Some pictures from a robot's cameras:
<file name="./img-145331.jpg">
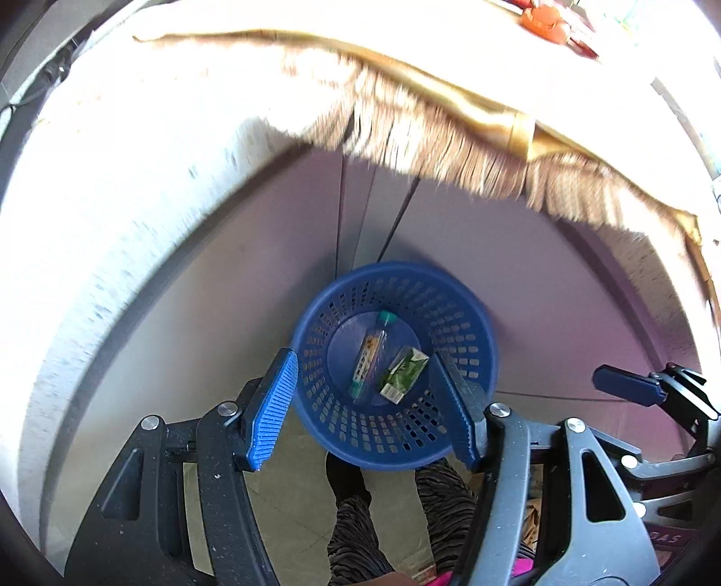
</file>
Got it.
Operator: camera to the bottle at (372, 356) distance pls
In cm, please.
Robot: 46.5 cm.
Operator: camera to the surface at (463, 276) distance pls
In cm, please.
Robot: 28.6 cm.
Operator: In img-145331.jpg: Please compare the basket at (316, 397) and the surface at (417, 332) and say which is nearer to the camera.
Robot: The basket at (316, 397).
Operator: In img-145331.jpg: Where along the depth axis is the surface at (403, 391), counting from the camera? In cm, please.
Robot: 43.1 cm.
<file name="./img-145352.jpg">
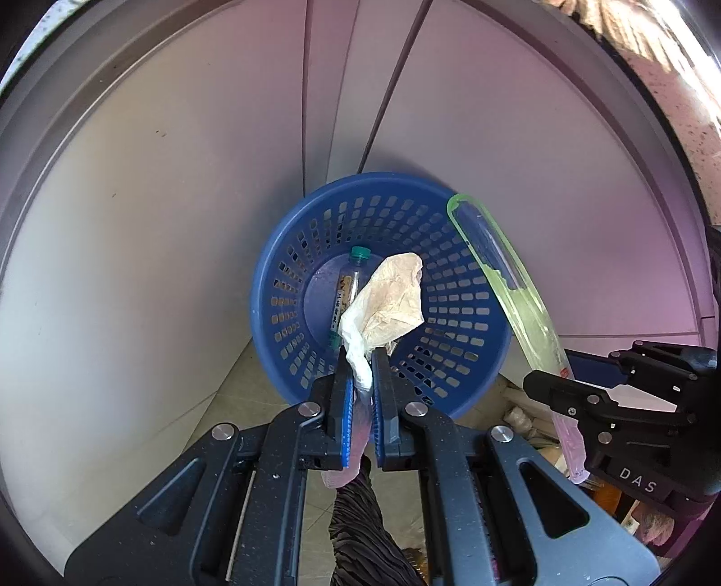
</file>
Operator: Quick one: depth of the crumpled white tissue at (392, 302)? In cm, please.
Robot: 11.6 cm.
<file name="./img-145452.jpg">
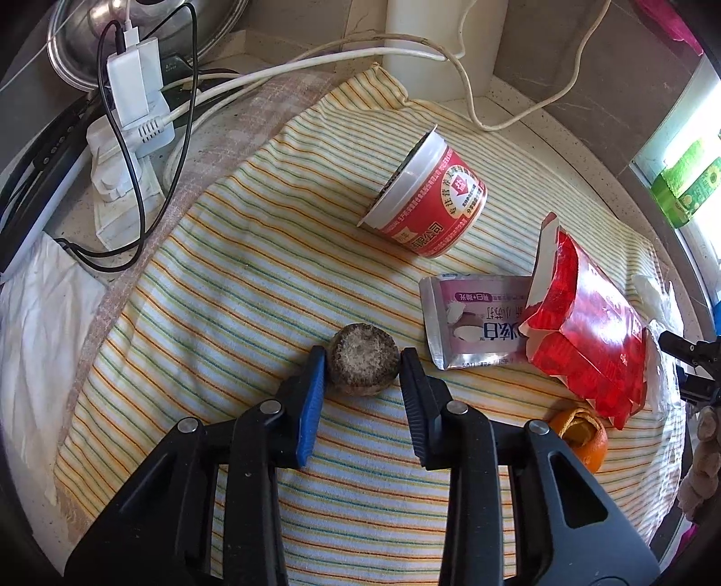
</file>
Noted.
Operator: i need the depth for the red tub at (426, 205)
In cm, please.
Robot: 11.6 cm.
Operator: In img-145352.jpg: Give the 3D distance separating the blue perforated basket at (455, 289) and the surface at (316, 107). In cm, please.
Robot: 24.5 cm.
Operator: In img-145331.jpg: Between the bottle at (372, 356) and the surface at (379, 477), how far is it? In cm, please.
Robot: 40.3 cm.
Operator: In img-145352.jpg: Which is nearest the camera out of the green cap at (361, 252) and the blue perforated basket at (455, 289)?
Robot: The blue perforated basket.
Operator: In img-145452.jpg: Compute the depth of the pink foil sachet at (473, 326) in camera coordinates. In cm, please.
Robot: 13.3 cm.
